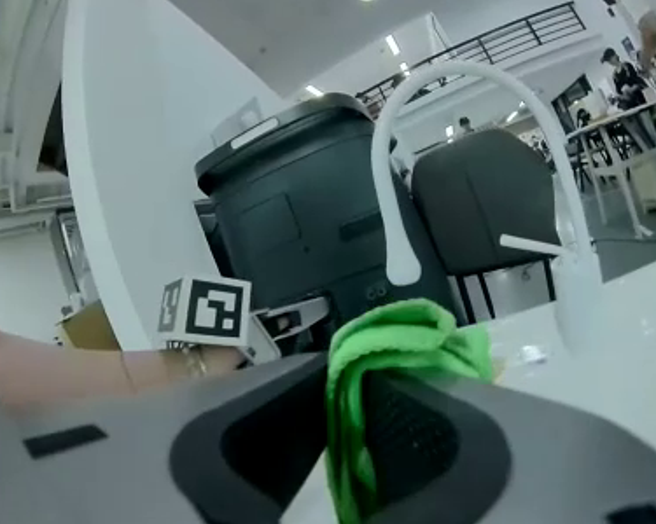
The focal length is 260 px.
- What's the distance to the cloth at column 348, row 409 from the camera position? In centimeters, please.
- Around 9.9 cm.
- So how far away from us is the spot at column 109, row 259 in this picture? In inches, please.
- Around 18.1 in.
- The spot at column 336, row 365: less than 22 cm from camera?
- Yes.
